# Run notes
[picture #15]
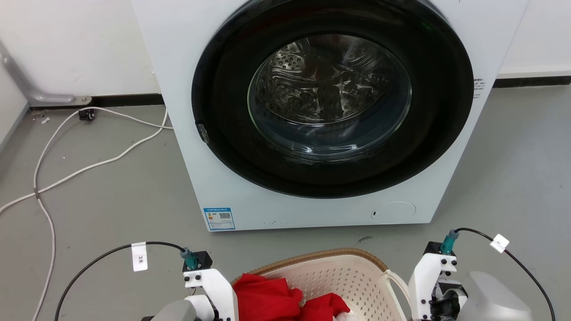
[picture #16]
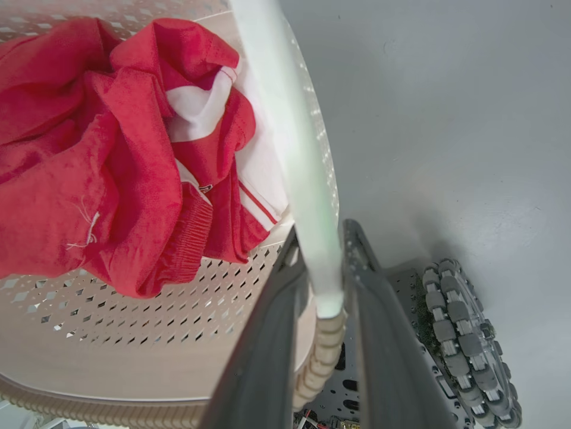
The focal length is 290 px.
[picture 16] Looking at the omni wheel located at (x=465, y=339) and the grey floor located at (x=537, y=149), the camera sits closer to the omni wheel.
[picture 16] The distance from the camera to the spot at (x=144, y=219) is 21.9 cm.
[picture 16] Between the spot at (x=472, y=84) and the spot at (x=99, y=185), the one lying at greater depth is the spot at (x=472, y=84).
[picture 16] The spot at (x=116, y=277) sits 22.0 cm from the camera.
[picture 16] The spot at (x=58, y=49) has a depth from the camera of 20.7 cm.
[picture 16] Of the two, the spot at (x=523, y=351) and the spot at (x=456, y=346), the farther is the spot at (x=523, y=351).
